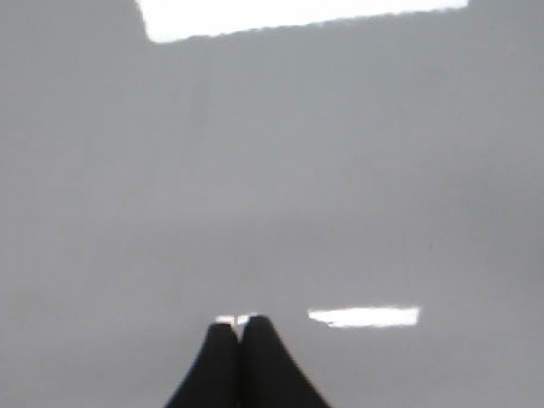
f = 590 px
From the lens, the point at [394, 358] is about 32 centimeters away.
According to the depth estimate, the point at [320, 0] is 34 centimeters from the camera.
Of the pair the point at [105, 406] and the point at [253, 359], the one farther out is the point at [105, 406].
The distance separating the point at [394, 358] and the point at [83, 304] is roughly 17 centimeters.
